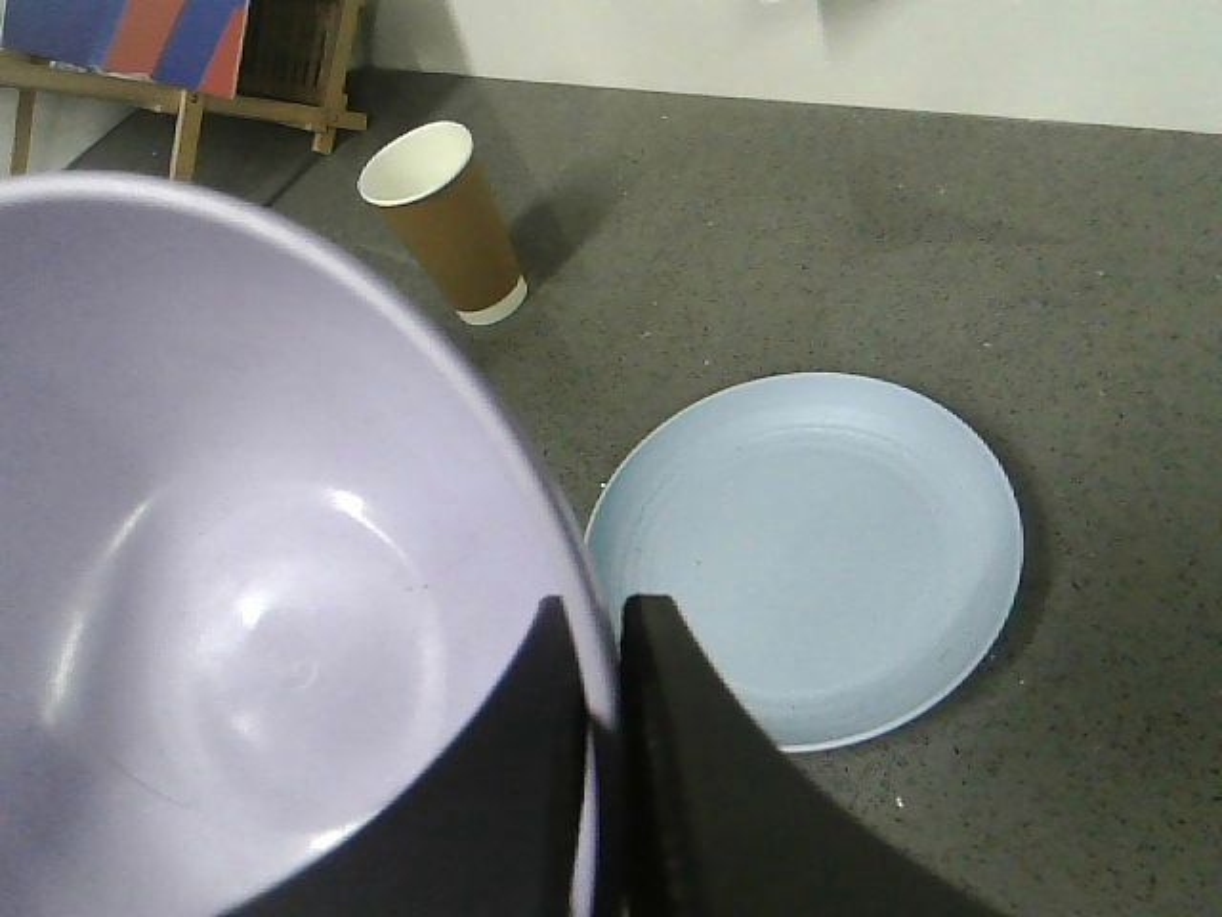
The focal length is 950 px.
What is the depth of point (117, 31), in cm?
91.3
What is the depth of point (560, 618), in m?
0.108
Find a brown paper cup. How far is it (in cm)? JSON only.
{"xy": [445, 222], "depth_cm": 65.3}
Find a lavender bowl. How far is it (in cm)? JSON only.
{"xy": [251, 572], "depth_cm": 16.2}
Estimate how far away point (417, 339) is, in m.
0.118
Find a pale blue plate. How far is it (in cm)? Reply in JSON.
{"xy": [808, 556], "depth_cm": 49.9}
